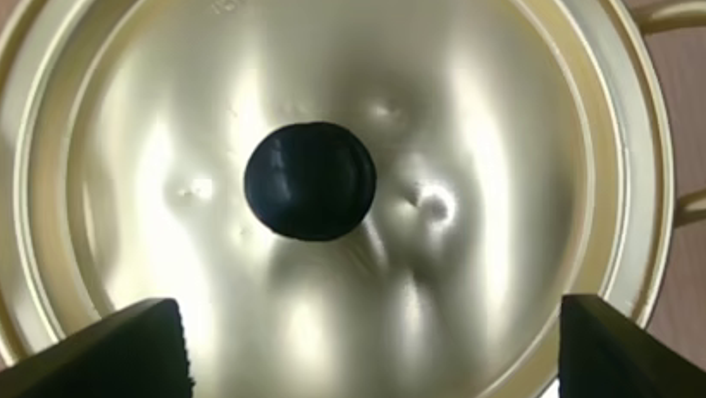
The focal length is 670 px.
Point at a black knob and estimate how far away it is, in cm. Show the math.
Position in the image: (312, 169)
Opposite edges: (310, 123), (310, 240)
Size in the image = 240 − 123 = 117 px
True size ≈ 2.7 cm
Distance from the camera = focal length × true size ÷ size in the image = 670 × 2.7 ÷ 117 = 15.5 cm
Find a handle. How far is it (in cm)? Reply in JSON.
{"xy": [694, 12], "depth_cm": 16.3}
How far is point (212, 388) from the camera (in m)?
0.163
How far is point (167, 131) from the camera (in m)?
0.167
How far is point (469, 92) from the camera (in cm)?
17.0
